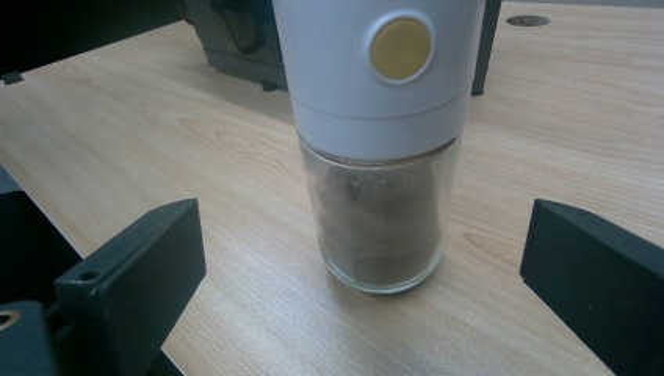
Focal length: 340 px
The 3D distance between pixel (332, 93) and pixel (238, 223) comes to five inches.
The 3D distance between pixel (246, 54) and the yellow button at (401, 49) comes to ten inches.
The 3D distance between pixel (262, 96) and pixel (386, 155) comes to ten inches.
The 3D distance between pixel (72, 238) and pixel (550, 229) comes to ten inches.
Seen from the camera, the yellow button at (401, 49) lies at a depth of three inches.
Looking through the camera, pixel (262, 96) is about thirteen inches away.
Pixel (238, 223) is at a depth of eight inches.
